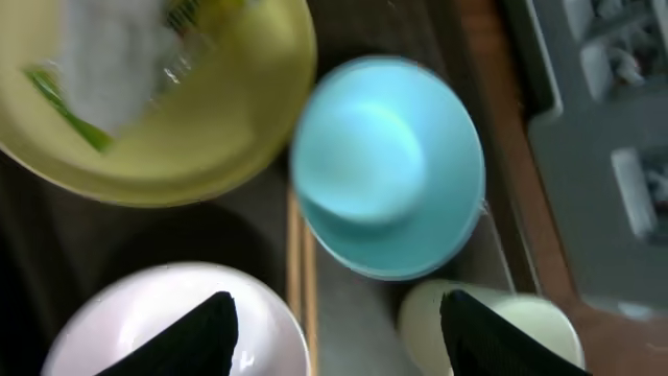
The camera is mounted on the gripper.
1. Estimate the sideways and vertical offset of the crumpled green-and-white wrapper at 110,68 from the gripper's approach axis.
111 mm left; 53 mm up
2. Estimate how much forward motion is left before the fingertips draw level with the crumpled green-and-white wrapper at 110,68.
Around 103 mm
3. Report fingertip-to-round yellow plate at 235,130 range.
Around 154 mm
